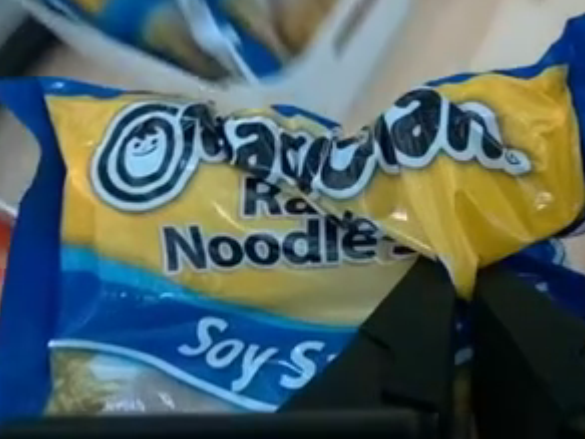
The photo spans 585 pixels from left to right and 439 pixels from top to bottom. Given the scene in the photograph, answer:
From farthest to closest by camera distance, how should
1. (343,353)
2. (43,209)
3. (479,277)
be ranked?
(43,209) > (479,277) > (343,353)

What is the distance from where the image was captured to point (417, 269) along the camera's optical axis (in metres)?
0.098

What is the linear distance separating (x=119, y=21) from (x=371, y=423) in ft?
1.024

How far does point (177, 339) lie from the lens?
0.121 m

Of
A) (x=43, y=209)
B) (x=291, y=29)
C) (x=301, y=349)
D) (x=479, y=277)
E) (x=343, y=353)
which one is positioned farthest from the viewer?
(x=291, y=29)

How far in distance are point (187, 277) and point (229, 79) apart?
198 millimetres

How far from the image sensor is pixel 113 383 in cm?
12.4

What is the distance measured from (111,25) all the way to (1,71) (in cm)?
11.6

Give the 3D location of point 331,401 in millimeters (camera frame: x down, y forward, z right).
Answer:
(17, 62, 4)

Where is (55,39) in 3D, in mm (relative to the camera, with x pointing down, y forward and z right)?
(-110, 411, -141)

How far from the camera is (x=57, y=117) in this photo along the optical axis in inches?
5.42

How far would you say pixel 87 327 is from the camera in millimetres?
128

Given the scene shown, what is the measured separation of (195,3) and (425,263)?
0.225m

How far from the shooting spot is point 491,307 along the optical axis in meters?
0.082

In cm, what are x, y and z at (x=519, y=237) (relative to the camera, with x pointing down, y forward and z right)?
(0.3, 9.8, 3.5)

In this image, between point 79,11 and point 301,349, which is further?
point 79,11

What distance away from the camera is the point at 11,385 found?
0.134 m

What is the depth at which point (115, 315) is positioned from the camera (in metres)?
0.126

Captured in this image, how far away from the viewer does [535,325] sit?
75mm

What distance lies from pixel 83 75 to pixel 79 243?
292 millimetres

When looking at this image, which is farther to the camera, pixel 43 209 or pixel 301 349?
pixel 43 209

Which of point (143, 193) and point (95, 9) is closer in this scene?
point (143, 193)

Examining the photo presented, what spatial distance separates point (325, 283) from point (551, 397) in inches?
2.24
